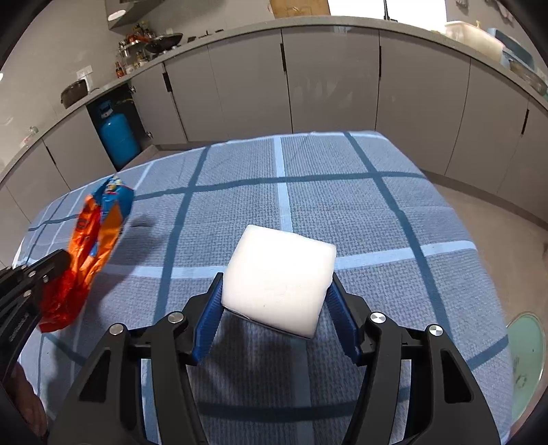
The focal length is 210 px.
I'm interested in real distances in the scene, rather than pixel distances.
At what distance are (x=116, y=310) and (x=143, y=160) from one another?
1.814 meters

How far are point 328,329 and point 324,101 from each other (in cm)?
99.1

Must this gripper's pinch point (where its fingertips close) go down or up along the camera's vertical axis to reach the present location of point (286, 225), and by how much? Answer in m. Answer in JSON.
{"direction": "up", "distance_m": 0.036}

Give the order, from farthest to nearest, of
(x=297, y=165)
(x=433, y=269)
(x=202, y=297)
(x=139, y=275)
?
(x=297, y=165), (x=139, y=275), (x=433, y=269), (x=202, y=297)

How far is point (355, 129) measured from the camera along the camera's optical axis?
35.16 inches

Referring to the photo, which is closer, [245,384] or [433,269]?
[245,384]

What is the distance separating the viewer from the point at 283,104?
3.096 ft

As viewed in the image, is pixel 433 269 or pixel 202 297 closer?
pixel 202 297

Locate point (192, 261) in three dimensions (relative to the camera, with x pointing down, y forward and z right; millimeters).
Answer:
(30, 167, -69)

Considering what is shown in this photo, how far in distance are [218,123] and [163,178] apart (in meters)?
1.094

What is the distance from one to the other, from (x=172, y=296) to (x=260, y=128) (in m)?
1.129

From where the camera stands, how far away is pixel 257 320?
96mm

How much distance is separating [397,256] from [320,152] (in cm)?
16.3

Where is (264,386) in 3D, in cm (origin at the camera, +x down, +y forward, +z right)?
(9.6, 10.0, -0.6)

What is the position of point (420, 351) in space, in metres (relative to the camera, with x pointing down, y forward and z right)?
(0.049, 0.056, 0.056)

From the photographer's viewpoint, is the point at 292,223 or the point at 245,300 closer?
the point at 245,300

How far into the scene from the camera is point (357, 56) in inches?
24.44

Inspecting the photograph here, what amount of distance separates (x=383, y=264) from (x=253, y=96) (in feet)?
3.590

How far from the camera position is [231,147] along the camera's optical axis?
282mm

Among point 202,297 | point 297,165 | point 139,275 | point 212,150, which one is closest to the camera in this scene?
point 202,297

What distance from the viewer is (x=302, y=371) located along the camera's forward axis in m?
0.104

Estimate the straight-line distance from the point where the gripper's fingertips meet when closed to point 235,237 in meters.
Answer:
0.065

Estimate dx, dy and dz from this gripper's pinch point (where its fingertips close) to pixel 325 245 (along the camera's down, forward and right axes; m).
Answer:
(-0.025, -0.014, 0.027)

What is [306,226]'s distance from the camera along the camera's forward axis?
0.579ft

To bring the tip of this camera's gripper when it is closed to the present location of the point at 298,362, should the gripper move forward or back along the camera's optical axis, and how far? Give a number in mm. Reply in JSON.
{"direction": "back", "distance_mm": 21}

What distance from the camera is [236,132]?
1.183m

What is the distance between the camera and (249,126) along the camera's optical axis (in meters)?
1.119
